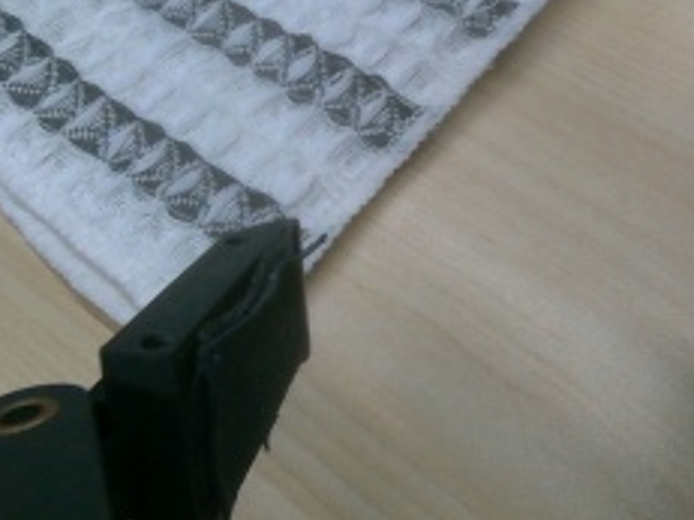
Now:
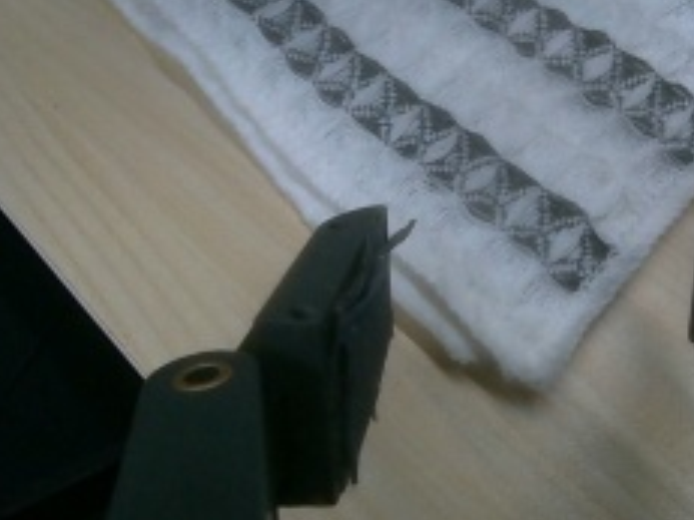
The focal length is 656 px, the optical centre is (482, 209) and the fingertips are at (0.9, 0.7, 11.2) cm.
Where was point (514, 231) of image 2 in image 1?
[213, 227]
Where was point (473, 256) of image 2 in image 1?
[167, 255]
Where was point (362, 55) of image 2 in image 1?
[85, 82]
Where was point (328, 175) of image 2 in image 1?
[44, 196]
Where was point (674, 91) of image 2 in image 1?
[373, 82]
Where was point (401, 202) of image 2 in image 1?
[108, 213]
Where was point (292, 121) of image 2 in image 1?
[12, 150]
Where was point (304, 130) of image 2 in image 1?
[23, 157]
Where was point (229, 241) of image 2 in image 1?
out of view
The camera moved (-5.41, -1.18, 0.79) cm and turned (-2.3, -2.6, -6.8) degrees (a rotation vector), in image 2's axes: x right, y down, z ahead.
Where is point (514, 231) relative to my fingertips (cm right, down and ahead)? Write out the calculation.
Match in image 1: (213, 227)
Lens distortion: small
With the camera's turn undone = (213, 227) rotated by (2.3, 2.6, 6.8) degrees = (248, 171)
Shift in x = 248 − 514 = -266 px
Pixels from centre = 248 − 482 = -234 px
Depth = (focal length × move right − pixels from centre × move ahead) ÷ shift = (656 × (-5.41) − (-234) × 0.79) ÷ (-266) = (-3548.96 − (-184.86)) ÷ (-266) = -3364.1 ÷ (-266) = 12.6 cm
Right of the camera = (x − centre x) × depth ÷ focal length = (514 − 482) × 12.6 ÷ 656 = 0.6 cm
Down from the camera = (y − centre y) × depth ÷ focal length = (231 − 209) × 12.6 ÷ 656 = 0.4 cm
From the fingertips = (right, down, depth) − fingertips = (0.6, 0.4, 12.6) − (0.9, 0.7, 11.2) = (-0.3, -0.3, 1.4) cm
Between the fingers? maybe
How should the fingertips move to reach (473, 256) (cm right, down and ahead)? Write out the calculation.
Match in image 1: (167, 255)
Lens distortion: small
With the camera's turn undone = (167, 255) rotated by (2.3, 2.6, 6.8) degrees = (201, 193)
Shift in x = 201 − 473 = -272 px
Pixels from centre = 201 − 482 = -281 px
Depth = (focal length × move right − pixels from centre × move ahead) ÷ shift = (656 × (-5.41) − (-281) × 0.79) ÷ (-272) = (-3548.96 − (-221.99)) ÷ (-272) = -3326.97 ÷ (-272) = 12.2 cm
Right of the camera = (x − centre x) × depth ÷ focal length = (473 − 482) × 12.2 ÷ 656 = -0.2 cm
Down from the camera = (y − centre y) × depth ÷ focal length = (256 − 209) × 12.2 ÷ 656 = 0.9 cm
From the fingertips = (right, down, depth) − fingertips = (-0.2, 0.9, 12.2) − (0.9, 0.7, 11.2) = (-1.1, 0.2, 1.0) cm
Between the fingers? maybe
